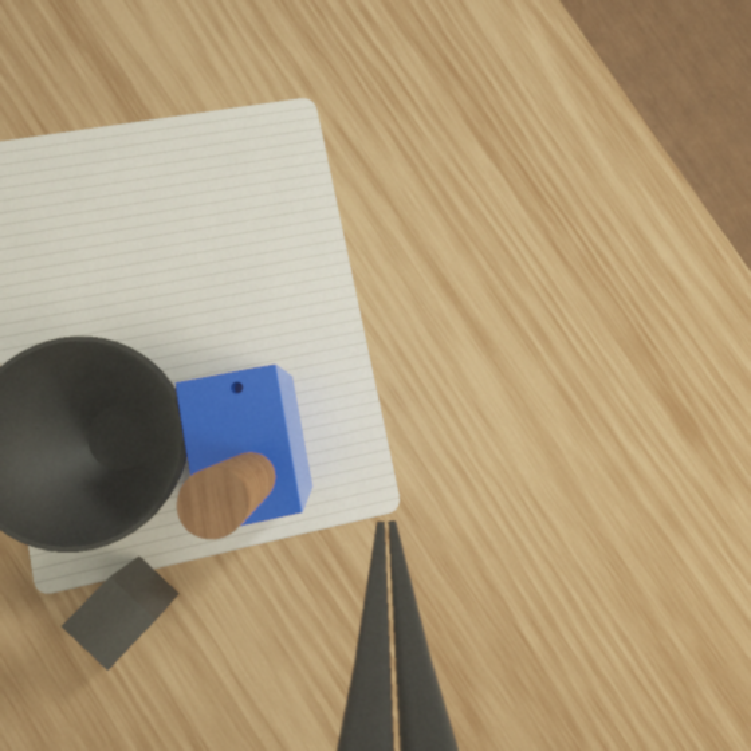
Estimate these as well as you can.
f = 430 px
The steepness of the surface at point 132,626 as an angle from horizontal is 0 degrees.
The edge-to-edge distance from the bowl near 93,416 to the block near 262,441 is 0.007 m.
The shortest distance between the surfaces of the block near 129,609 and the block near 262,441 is 0.066 m.
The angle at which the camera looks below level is 83 degrees.
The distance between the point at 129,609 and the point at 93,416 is 0.121 m.
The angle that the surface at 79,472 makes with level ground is 44 degrees.
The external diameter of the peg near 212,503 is 0.025 m.
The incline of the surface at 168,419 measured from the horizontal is 48 degrees.
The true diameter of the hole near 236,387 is 0.006 m.
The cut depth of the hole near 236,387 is 0.008 m.
